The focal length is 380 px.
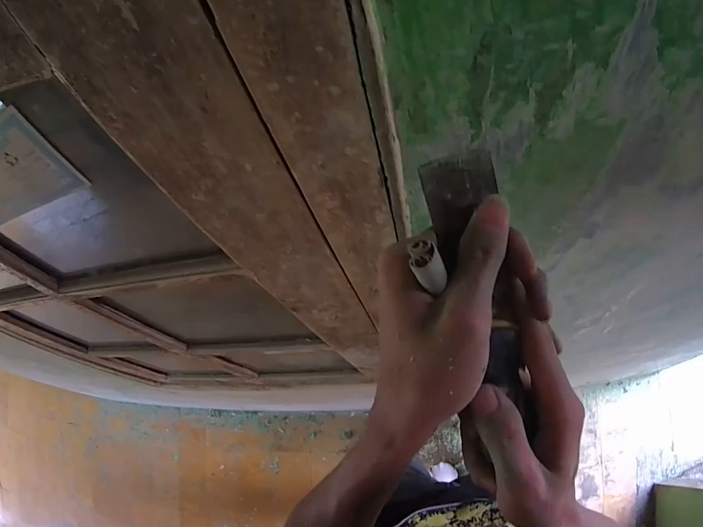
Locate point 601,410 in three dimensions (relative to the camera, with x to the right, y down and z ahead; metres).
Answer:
(1.162, 0.683, 1.409)

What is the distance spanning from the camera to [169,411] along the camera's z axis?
1.828 meters

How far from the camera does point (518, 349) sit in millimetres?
179

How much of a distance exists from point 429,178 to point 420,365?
8.8cm

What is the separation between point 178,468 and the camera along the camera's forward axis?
1.671m

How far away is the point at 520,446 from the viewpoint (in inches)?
6.43

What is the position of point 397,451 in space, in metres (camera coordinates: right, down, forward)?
(0.023, 0.098, 0.181)

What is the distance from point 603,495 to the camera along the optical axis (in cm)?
121.7

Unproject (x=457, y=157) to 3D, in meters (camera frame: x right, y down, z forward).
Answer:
(0.051, -0.052, 0.176)

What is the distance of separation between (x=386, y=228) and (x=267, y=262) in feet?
0.351

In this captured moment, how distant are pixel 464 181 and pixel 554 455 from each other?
15.0 centimetres

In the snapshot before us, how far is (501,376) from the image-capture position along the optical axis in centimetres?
18.0

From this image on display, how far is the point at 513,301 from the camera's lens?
18.0 centimetres

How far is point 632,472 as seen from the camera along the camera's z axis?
1.221 metres

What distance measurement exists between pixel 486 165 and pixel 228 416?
188.6 cm

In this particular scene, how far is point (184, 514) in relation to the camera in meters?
1.518
